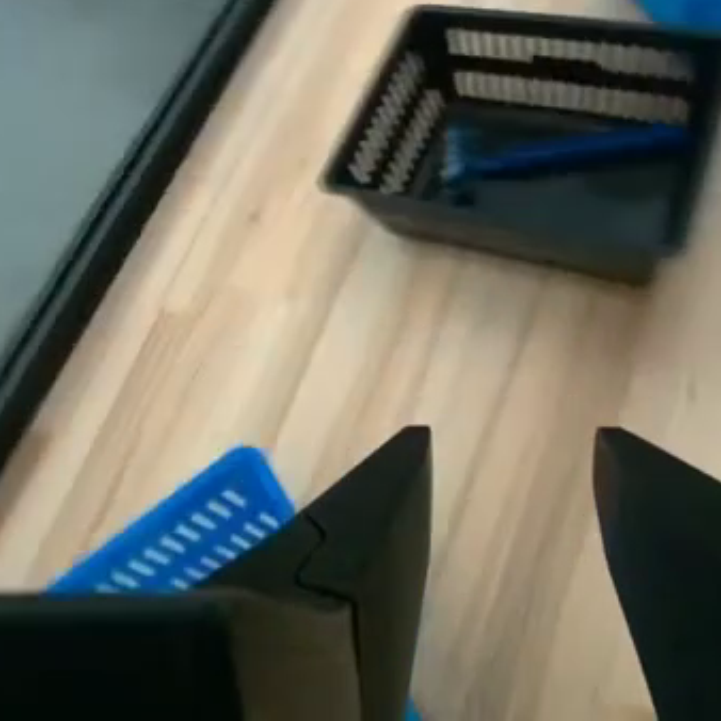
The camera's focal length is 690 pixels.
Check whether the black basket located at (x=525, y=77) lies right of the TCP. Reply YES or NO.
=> YES
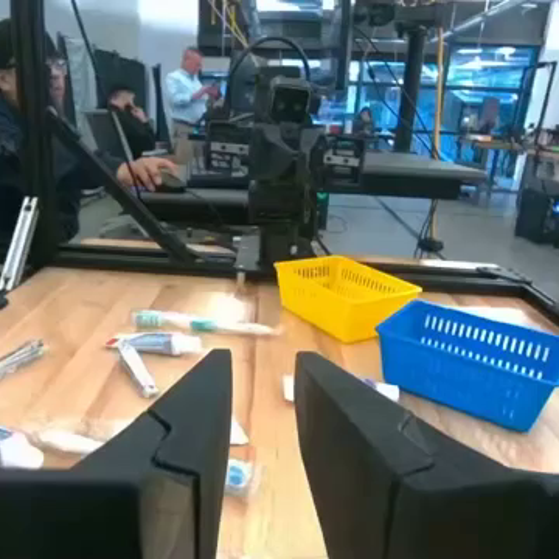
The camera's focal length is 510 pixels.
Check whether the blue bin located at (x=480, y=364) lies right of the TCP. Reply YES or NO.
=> YES
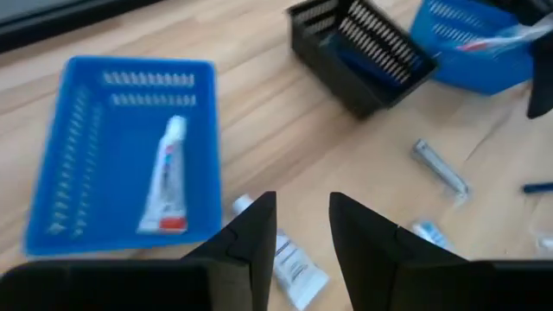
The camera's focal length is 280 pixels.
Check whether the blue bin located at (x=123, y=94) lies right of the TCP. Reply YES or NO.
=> NO
